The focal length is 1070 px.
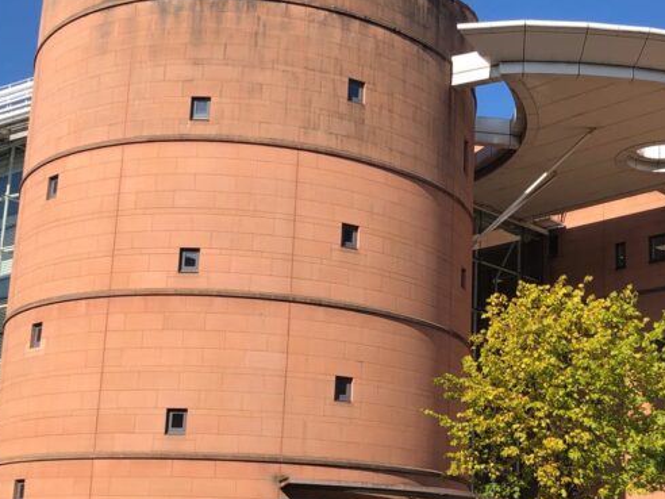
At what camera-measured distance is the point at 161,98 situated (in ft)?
105

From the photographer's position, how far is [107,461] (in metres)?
29.3

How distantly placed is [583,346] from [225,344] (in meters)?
11.4

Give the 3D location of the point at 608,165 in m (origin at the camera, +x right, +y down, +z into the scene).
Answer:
(10.67, -3.25, 40.78)

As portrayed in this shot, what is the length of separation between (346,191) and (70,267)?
324 inches

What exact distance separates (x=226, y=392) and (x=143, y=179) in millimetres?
6673

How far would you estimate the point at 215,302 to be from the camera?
30.0 meters

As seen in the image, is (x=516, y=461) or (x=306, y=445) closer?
(x=516, y=461)

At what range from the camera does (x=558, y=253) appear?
159 feet

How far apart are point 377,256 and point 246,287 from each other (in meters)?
4.16

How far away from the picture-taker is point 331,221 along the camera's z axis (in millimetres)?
31181

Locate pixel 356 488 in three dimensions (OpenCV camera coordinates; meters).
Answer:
(0.64, 6.56, 29.03)

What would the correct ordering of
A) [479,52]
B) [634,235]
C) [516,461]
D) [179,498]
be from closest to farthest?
[516,461]
[179,498]
[479,52]
[634,235]

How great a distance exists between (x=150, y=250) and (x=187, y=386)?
4.02m

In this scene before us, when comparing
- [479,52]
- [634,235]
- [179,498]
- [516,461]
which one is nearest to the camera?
[516,461]

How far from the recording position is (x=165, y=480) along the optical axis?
94.4 feet

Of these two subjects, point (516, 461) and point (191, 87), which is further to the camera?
point (191, 87)

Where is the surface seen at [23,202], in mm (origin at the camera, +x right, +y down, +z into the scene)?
(-9794, -1467, 35383)

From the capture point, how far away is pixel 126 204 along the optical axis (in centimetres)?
3131

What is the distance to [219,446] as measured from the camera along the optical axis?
28.9 metres

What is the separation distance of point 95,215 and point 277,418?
8.04 m

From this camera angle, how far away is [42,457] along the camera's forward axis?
99.8ft
